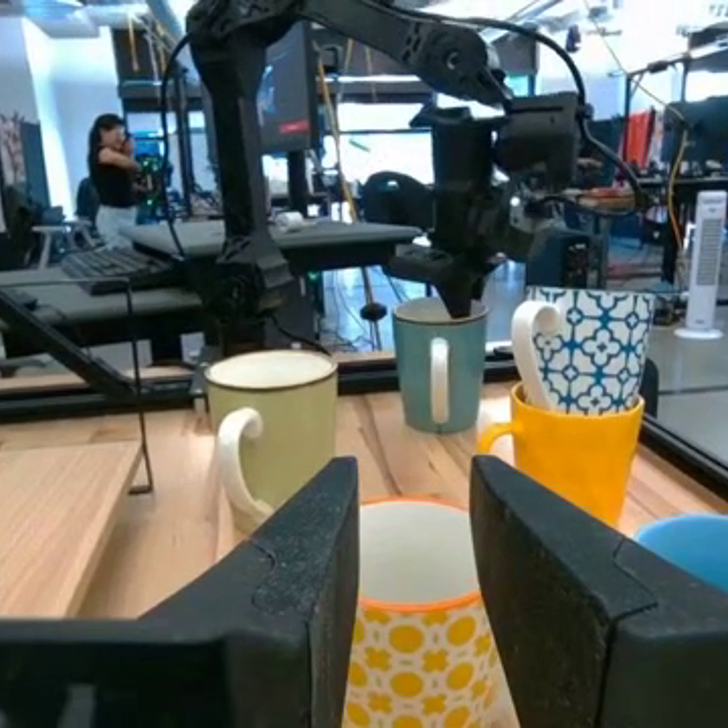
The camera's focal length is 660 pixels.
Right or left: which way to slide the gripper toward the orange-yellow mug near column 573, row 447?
right
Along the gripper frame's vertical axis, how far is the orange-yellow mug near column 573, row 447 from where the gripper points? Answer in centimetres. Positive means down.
15.0
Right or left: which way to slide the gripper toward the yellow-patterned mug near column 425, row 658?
right
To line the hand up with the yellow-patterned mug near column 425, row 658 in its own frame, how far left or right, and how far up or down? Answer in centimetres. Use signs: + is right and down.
[1.3, 12.7]
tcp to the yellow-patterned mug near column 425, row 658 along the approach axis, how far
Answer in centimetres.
9.0
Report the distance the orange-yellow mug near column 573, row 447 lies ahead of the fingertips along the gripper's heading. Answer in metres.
0.299
